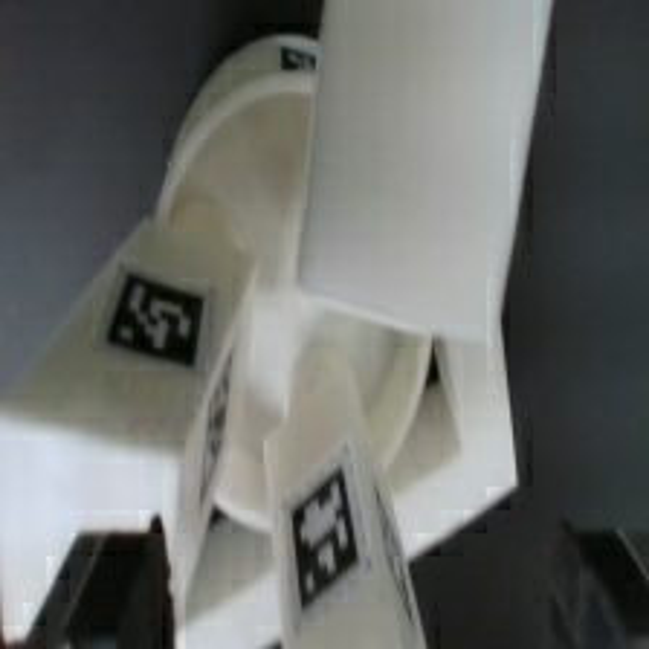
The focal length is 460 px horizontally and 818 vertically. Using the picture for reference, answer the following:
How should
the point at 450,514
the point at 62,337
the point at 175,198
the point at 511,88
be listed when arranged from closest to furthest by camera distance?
1. the point at 511,88
2. the point at 62,337
3. the point at 175,198
4. the point at 450,514

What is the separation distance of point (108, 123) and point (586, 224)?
19.1 cm

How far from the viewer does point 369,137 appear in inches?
2.90

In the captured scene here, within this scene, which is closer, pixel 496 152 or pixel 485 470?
pixel 496 152

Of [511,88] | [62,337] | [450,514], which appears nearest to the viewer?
[511,88]

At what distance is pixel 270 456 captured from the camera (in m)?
0.163

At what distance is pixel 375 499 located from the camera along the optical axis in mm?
147

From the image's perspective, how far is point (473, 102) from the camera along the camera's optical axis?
7.3 centimetres

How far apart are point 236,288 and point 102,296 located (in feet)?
0.114

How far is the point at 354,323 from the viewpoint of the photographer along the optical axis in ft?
0.604

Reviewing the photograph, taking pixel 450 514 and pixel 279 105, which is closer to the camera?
pixel 279 105

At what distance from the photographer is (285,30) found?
16.1 centimetres

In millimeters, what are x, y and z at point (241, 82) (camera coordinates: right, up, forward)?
(-26, 39, 135)

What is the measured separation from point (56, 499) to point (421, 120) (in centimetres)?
8.1

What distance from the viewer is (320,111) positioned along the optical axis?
2.86 inches

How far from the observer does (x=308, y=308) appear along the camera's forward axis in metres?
0.178

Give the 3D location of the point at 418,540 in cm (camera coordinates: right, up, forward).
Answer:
(3.8, -5.2, 19.2)

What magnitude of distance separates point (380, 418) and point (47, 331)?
0.441ft

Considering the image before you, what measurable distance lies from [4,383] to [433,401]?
0.583ft

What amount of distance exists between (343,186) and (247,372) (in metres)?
0.116

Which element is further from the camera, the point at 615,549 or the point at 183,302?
the point at 183,302

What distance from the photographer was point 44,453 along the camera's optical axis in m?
0.088

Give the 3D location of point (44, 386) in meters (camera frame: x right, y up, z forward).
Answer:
(-0.057, -0.008, 0.093)
